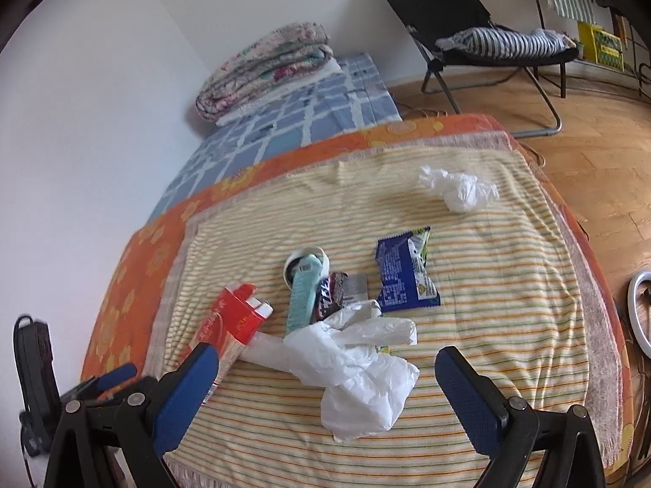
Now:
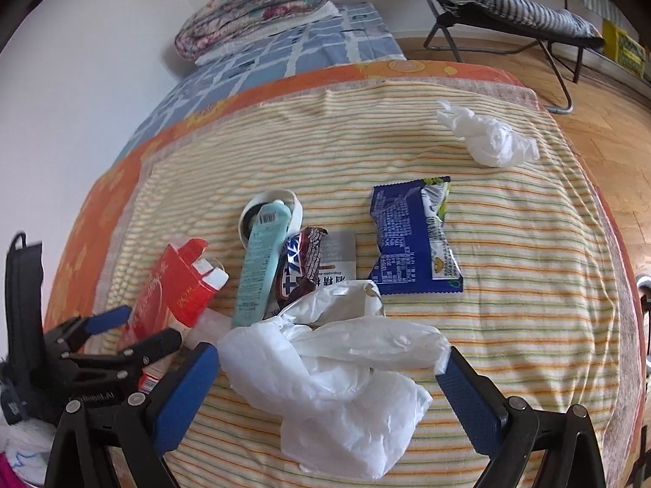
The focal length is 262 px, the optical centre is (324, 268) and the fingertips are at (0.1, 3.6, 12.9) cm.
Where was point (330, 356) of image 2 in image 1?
[351, 342]
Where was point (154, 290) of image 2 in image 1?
[214, 320]
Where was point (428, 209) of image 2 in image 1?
[413, 253]
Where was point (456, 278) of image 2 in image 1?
[434, 297]
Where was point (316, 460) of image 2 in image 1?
[345, 423]
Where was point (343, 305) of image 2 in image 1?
[358, 316]
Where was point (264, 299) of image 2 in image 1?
[307, 320]
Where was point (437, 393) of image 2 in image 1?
[426, 375]
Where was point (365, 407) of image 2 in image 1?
[375, 377]
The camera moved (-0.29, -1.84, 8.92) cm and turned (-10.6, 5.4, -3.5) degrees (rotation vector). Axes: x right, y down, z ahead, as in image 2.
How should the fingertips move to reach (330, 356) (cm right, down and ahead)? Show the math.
Same point in image 1: (351, 342)
Lens distortion: small
Corrected for the turn = (351, 342) rotated by (10.6, -5.4, 3.5) degrees = (323, 292)
Disparity in y = 292 − 356 = -64 px
Pixels from centre = 292 − 268 = 24 px
Depth = (focal length × move down − pixels from centre × move ahead) / disparity = (262 × (-1.84) − 24 × 8.92) / (-64) = (-482.08 − 214.08) / (-64) = -696.16 / (-64) = 10.9 cm
Right of the camera = (x − centre x) × depth / focal length = (330 − 324) × 10.9 / 262 = 0.2 cm
Down from the camera = (y − centre y) × depth / focal length = (356 − 268) × 10.9 / 262 = 3.7 cm
Offset = (right, down, depth) − fingertips = (0.2, 3.7, 10.9) − (0.1, 3.6, 12.9) = (0.1, 0.1, -2.0) cm
Between the fingers? yes
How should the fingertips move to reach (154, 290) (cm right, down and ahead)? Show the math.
Same point in image 1: (214, 320)
Lens distortion: too large to triangulate
Depth ≈ 19.9 cm
Right of the camera ≈ -15.3 cm
Down from the camera ≈ 1.9 cm
Offset = (right, down, depth) − fingertips = (-15.3, 1.9, 19.9) − (0.1, 3.6, 12.9) = (-15.4, -1.7, 7.0) cm
Between the fingers? no
